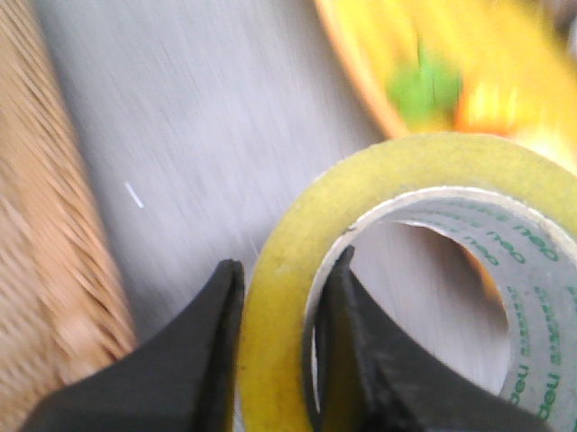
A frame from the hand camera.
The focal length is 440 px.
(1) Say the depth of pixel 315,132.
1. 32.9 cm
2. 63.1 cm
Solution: 1. 32.9 cm
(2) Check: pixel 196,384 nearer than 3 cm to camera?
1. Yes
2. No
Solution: 2. No
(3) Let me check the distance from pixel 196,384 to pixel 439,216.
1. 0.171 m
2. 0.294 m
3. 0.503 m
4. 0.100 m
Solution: 4. 0.100 m
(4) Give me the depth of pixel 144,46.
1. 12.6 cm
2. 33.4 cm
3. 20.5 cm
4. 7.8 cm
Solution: 2. 33.4 cm
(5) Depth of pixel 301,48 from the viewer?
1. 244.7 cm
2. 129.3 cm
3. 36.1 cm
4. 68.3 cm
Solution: 3. 36.1 cm
